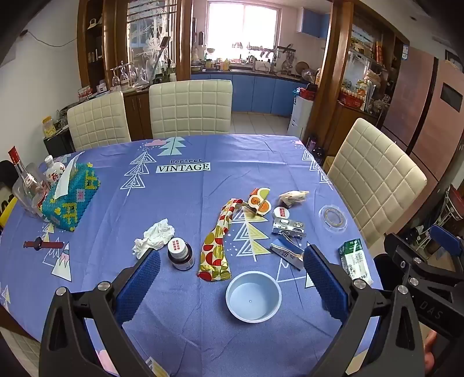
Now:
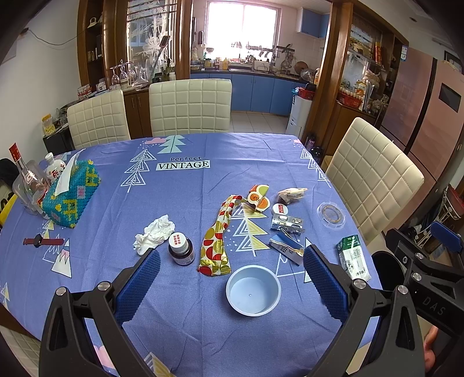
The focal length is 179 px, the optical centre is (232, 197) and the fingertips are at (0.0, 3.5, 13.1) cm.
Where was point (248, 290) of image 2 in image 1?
[248, 296]
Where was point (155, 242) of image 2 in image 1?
[155, 246]
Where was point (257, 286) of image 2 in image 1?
[257, 292]
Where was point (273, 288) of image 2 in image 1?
[273, 294]
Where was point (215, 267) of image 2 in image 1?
[215, 272]
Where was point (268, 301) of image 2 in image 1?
[268, 307]
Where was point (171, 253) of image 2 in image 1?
[171, 259]
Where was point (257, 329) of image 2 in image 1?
[256, 335]
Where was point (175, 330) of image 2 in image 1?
[174, 336]
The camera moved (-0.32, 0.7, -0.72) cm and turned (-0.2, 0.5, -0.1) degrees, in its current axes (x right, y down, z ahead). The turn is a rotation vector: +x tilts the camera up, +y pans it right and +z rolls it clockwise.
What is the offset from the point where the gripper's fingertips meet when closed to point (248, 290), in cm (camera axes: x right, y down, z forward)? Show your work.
In image 1: (248, 296)
Lens distortion: too large to triangulate
Estimated depth ≈ 28.8 cm
Right of the camera ≈ 2.9 cm
Down from the camera ≈ 16.7 cm
From the fingertips = (right, down, depth) - fingertips = (2.9, 16.7, 28.8) - (0.0, 3.5, 13.1) = (2.9, 13.2, 15.7) cm
Would the fingertips close on that exact spot? no
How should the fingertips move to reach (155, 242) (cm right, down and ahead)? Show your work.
In image 1: (155, 246)
Lens distortion: small
Corrected for the turn = (155, 246) rotated by (0.2, -0.5, 0.1) degrees = (153, 245)
Disparity in y = 245 - 242 = 3 px, too small to triangulate
Estimated depth ≈ 33.6 cm
Right of the camera ≈ -15.7 cm
Down from the camera ≈ 9.3 cm
From the fingertips = (right, down, depth) - fingertips = (-15.7, 9.3, 33.6) - (0.0, 3.5, 13.1) = (-15.7, 5.8, 20.5) cm
Would the fingertips close on that exact spot? no
